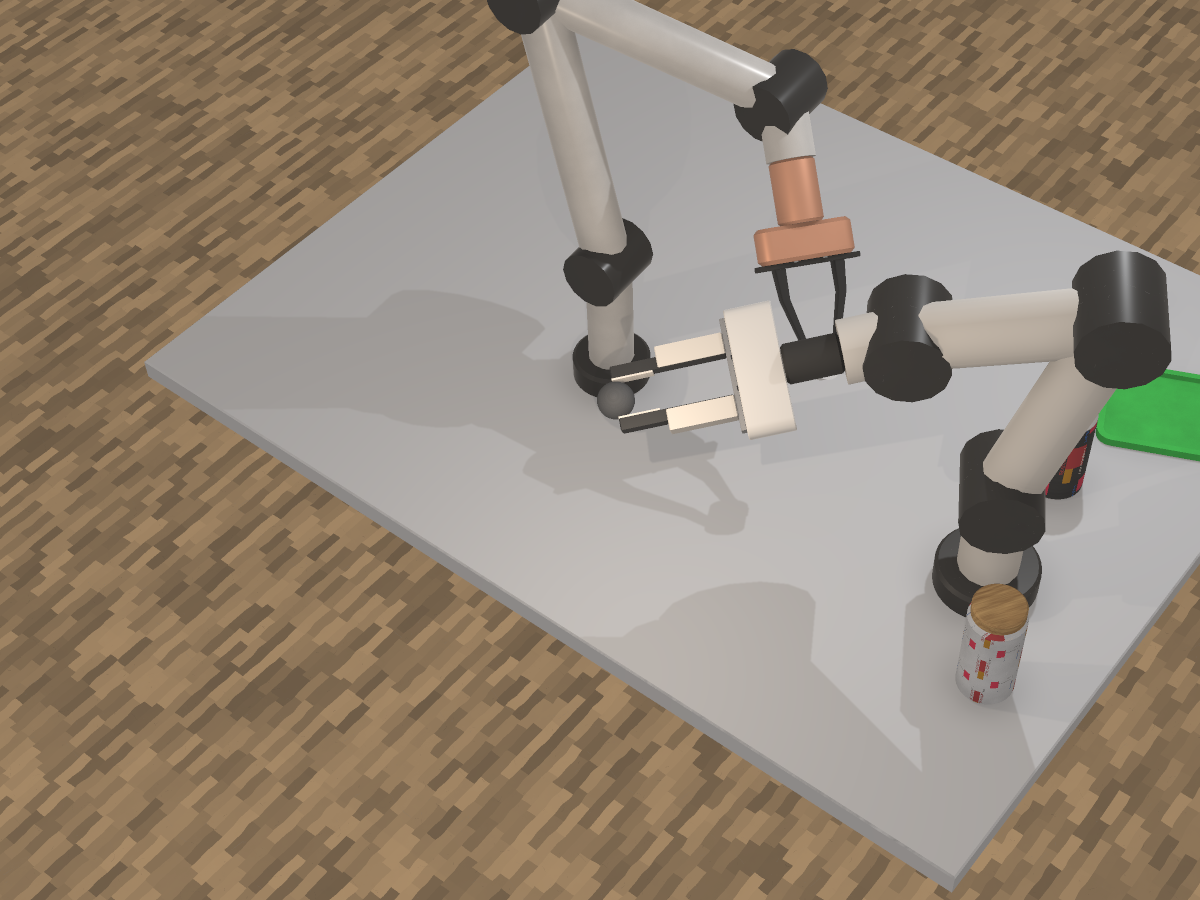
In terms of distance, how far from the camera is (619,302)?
7.476ft

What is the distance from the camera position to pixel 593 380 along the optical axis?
2.353m

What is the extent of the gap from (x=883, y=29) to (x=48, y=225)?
5.728 ft

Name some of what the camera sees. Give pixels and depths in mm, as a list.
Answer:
- ball (615, 400): 2018 mm

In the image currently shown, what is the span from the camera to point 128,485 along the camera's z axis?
330.2 cm

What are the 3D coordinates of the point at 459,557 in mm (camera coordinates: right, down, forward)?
(-160, 122, 2218)

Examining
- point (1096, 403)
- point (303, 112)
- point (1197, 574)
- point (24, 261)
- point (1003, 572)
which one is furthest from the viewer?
point (303, 112)

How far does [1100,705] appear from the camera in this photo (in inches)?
116.21

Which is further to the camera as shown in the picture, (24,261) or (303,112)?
(303,112)

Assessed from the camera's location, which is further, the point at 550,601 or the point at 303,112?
the point at 303,112

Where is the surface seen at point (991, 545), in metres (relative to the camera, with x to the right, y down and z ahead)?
(0.411, 0.100, 2.050)

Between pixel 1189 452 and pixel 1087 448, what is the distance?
16.5cm

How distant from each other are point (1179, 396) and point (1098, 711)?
75.6 centimetres

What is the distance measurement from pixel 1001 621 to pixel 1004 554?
135mm

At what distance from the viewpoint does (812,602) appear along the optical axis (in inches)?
85.09

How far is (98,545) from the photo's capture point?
3.217 meters

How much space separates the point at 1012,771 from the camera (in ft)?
6.593

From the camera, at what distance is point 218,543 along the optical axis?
10.539 ft
